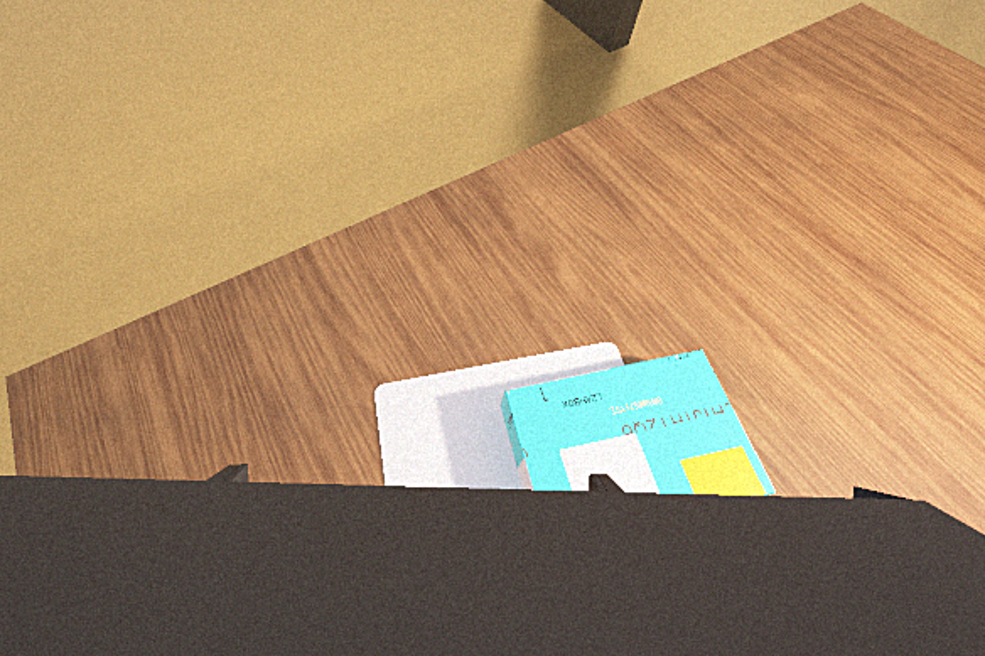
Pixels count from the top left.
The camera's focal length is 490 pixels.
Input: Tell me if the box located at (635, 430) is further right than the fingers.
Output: Yes.
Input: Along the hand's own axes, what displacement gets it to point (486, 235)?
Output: Right 33 mm, then up 57 mm, then forward 377 mm.
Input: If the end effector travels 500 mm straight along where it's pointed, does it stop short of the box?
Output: No.
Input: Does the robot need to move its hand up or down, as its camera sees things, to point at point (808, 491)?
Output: Down.
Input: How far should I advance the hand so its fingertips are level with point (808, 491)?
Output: 241 mm.
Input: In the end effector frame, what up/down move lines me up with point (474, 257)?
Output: Up 36 mm.
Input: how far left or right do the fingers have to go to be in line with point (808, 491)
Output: Right 263 mm.
